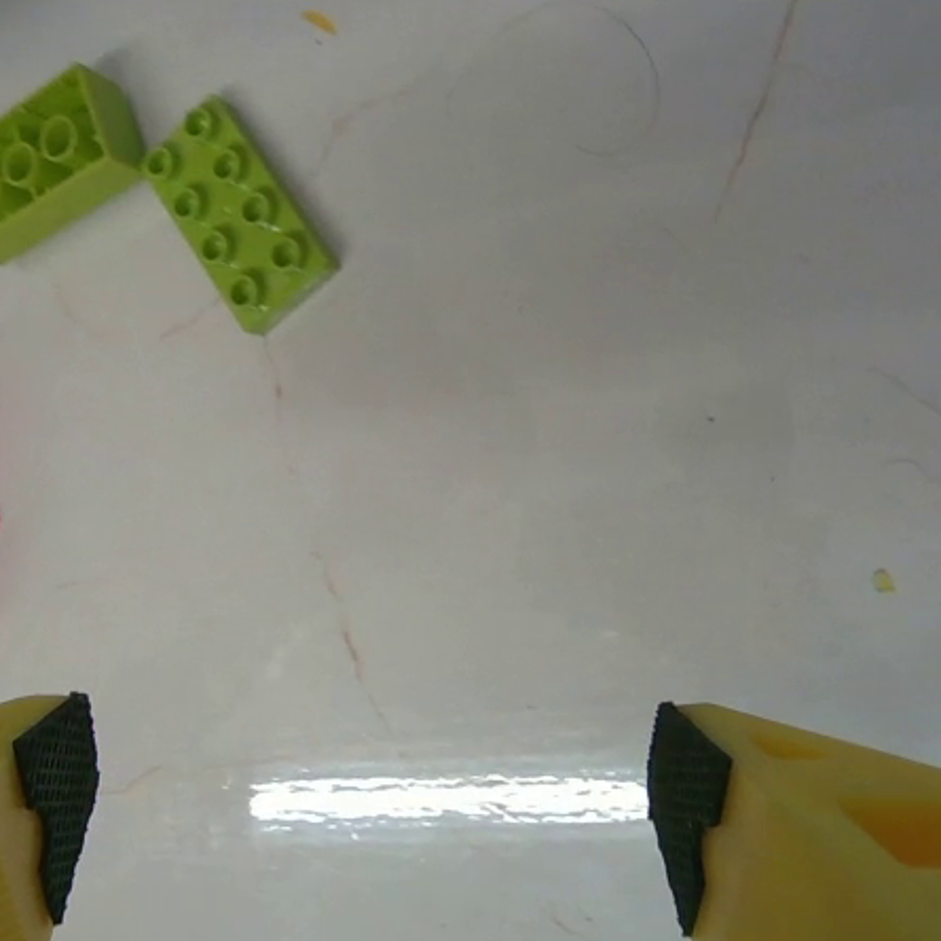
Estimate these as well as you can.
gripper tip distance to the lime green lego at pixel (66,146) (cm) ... 21.8
